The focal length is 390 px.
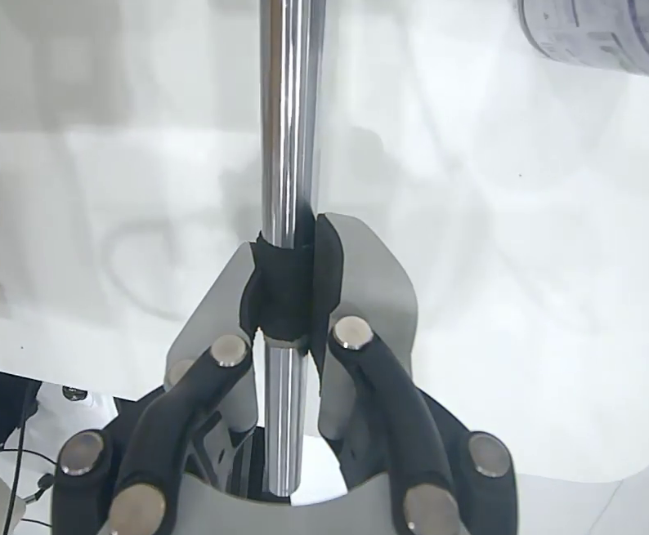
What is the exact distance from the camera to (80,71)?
0.16 m

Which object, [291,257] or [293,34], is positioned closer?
[293,34]

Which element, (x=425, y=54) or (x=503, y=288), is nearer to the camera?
(x=425, y=54)

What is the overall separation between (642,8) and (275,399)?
0.14m

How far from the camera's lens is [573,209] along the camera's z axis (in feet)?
0.52

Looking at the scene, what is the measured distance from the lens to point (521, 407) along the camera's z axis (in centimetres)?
21.4

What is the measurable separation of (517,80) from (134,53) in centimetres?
15.0

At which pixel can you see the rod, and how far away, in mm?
(291, 40), 82 mm

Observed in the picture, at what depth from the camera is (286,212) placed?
10.7 centimetres

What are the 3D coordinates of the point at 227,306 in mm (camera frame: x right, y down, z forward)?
(-24, 10, 99)

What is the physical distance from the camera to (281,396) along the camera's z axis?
0.14 metres

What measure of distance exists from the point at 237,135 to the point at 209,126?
0.01 metres

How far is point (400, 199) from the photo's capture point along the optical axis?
0.17 m

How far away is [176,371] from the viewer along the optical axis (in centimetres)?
8.3

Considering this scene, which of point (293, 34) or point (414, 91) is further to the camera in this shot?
point (414, 91)

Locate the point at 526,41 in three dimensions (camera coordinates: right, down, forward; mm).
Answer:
(70, -77, 128)

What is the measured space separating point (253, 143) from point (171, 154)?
40 mm

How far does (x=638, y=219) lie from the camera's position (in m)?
0.15
